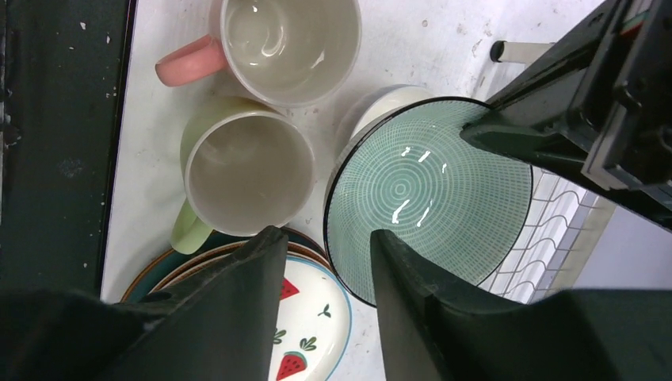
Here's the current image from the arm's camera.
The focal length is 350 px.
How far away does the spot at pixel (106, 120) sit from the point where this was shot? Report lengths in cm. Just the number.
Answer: 25.0
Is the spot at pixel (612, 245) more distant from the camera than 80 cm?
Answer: no
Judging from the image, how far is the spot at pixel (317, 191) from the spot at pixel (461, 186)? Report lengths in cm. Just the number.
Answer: 18.1
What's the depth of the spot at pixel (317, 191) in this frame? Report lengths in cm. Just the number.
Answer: 35.6
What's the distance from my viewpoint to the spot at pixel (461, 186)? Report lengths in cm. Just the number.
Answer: 19.9
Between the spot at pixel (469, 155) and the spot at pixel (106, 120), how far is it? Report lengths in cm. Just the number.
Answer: 25.1
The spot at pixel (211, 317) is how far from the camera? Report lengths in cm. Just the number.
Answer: 6.2
